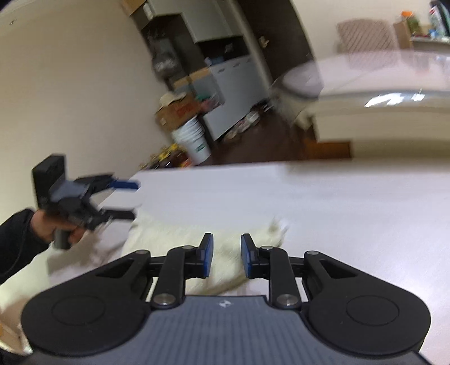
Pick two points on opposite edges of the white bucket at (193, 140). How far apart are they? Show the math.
Actual size ≈ 45.0 cm
Edge pixels: (182, 125), (206, 160)
Size in pixels = √((206 - 182)² + (160 - 125)²) = 42 px
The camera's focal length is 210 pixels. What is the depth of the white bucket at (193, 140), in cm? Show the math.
Depth = focal length × actual size / size in pixels = 210 × 45.0 / 42 = 225.0 cm
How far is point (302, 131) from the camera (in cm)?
29.7
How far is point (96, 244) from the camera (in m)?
0.339
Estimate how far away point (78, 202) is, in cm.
26.7
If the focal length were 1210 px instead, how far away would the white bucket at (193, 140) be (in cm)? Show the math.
Depth = focal length × actual size / size in pixels = 1210 × 45.0 / 42 = 1296.4 cm
